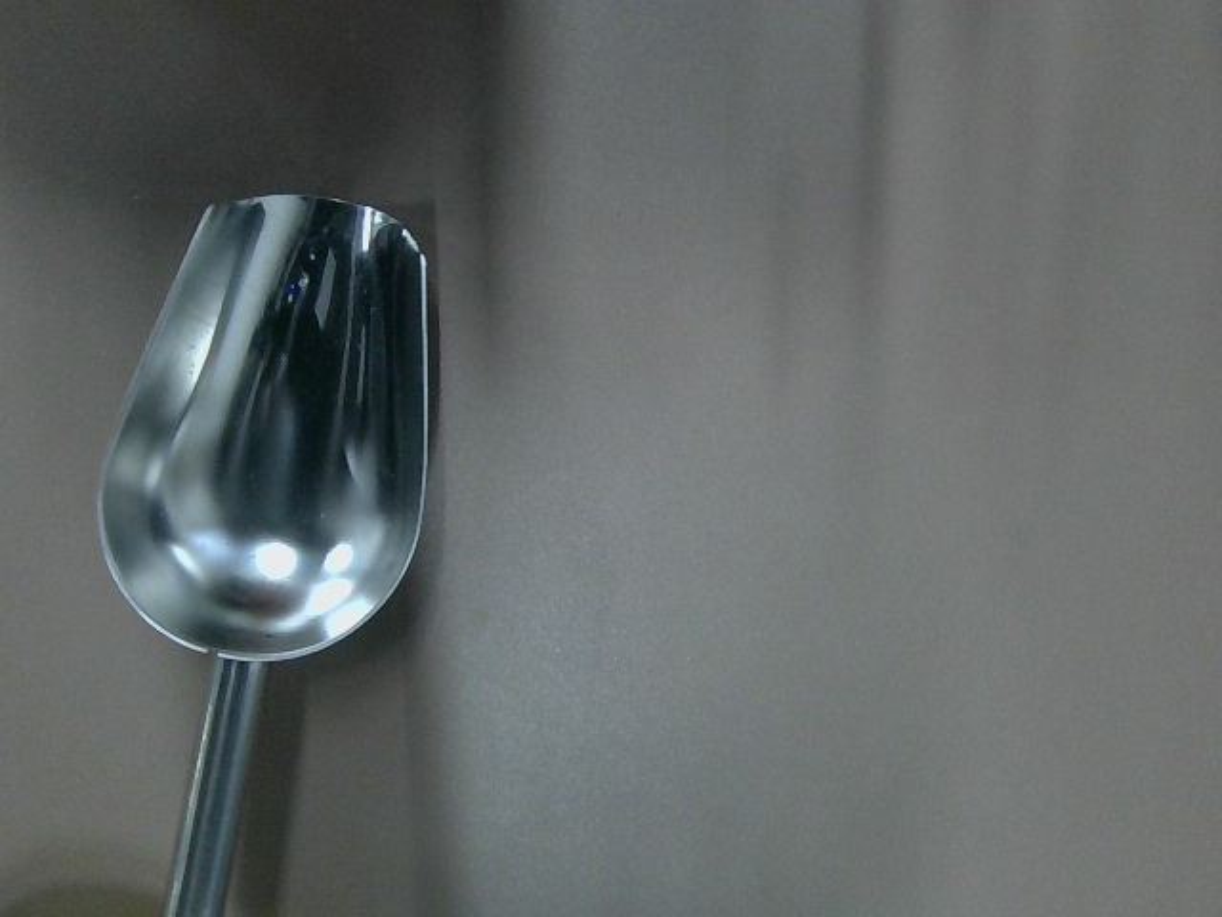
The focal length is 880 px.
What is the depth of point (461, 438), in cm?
31.2
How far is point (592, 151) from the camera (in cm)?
29.7
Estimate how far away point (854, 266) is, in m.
0.308
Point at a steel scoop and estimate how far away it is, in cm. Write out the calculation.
Position in the image: (268, 440)
Edge pixels: (100, 532), (398, 582)
Apparent span = √((398 − 100)² + (582 − 532)²) = 302 px
Real span ≈ 9.1 cm
Distance from the camera = focal length × real span ÷ apparent span = 880 × 9.1 ÷ 302 = 26.5 cm
